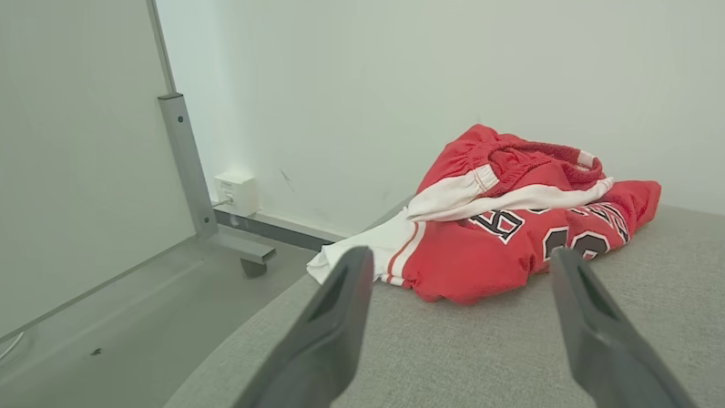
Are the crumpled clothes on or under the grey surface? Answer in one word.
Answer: On
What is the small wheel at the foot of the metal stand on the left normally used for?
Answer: rolling the stand around
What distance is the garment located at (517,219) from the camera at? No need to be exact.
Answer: About 324 mm.
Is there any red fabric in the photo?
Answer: Yes, there is red fabric in the photo.
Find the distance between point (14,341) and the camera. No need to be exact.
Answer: About 843 mm.
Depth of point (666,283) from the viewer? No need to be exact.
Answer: About 309 mm.
